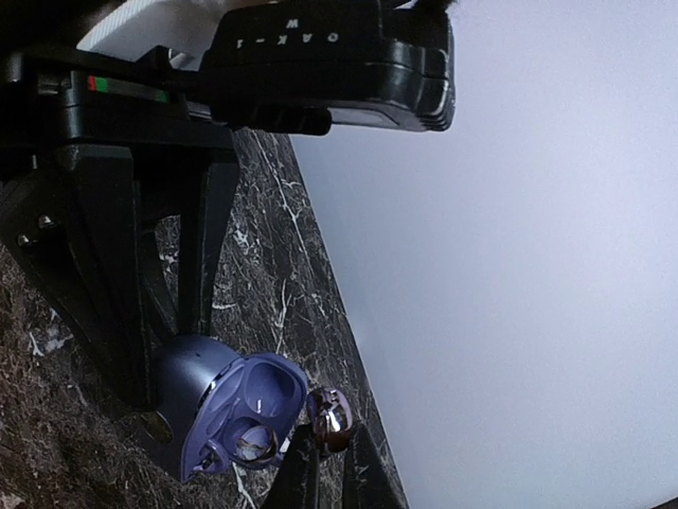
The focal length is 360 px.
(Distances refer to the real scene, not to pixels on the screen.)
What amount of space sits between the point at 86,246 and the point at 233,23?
0.062 meters

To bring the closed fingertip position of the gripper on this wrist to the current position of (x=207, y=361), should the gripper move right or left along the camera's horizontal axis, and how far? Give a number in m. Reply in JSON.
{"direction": "left", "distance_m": 0.036}

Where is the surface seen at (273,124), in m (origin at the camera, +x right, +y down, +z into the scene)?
(-0.013, -0.031, 0.082)

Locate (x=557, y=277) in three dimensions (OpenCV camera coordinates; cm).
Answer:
(39.0, 3.7, 53.5)

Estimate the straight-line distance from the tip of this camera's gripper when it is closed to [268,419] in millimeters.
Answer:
33

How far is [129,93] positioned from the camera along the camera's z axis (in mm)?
83

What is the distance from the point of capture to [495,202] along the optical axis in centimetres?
58.2

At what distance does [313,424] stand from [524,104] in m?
0.669

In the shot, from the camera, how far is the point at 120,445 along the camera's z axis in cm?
21.6

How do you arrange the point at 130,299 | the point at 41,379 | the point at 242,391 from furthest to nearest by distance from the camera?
the point at 41,379 → the point at 242,391 → the point at 130,299

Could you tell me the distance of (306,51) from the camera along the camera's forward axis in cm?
5.8

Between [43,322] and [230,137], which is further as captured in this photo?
[43,322]

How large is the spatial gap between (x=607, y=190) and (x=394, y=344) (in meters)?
0.482

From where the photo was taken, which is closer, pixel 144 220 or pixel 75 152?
pixel 75 152

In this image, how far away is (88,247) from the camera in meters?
0.076

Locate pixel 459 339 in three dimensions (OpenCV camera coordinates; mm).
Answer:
(232, 150, 607)

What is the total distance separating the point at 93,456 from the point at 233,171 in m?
0.229

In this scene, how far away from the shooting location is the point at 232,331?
0.381 m

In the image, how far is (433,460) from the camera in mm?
616

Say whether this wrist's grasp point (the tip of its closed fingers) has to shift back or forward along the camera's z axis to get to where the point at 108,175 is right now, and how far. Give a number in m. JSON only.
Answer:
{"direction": "back", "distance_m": 0.018}

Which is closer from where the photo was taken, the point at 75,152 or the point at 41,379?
the point at 75,152

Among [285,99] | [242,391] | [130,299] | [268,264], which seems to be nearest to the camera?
[285,99]

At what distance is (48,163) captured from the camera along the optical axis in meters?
0.069

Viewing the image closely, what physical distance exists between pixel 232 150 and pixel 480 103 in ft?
1.998

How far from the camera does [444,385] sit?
61.5cm

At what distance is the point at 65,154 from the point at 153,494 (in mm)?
271

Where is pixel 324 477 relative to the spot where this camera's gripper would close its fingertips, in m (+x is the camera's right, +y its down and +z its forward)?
(-0.006, 0.238, 0.321)
